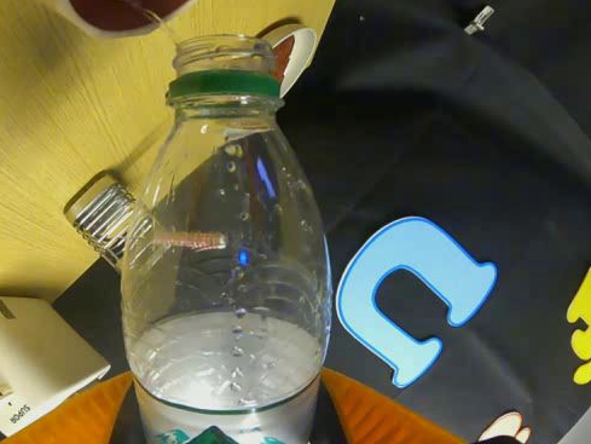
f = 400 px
1. Depth-wise, the cream box near [15, 359] or the spot at [476, 121]: which comes first?
A. the spot at [476, 121]
B. the cream box near [15, 359]
B.
2. Between the spot at [545, 282] and the bottle near [226, 289], what's closest to the camera?
A. the spot at [545, 282]
B. the bottle near [226, 289]
B.
3. Depth of the spot at [428, 264] from the viewer?
A. 117.8 centimetres
B. 73.0 centimetres
C. 45.2 centimetres
B.
4. how far is the cream box near [15, 359] from the bottle near [226, 289] in real life
A. 63.3 centimetres
B. 116.9 centimetres
C. 34.3 centimetres
D. 18.5 centimetres
C.
